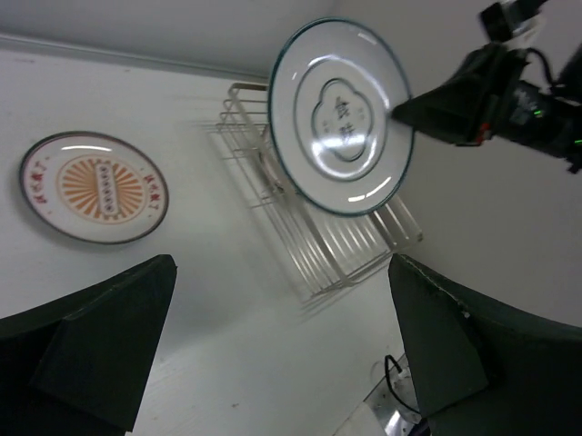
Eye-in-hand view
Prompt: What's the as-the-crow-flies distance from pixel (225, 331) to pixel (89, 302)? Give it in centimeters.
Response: My estimate is 40.3 cm.

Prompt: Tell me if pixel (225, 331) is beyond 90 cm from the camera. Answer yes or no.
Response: no

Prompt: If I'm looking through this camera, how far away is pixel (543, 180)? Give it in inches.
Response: I'd say 27.2 in.

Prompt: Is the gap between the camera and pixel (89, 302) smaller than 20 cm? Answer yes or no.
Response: yes

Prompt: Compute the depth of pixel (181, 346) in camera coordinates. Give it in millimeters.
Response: The camera is 428 mm from pixel (181, 346).

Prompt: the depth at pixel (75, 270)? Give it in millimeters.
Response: About 396 mm.

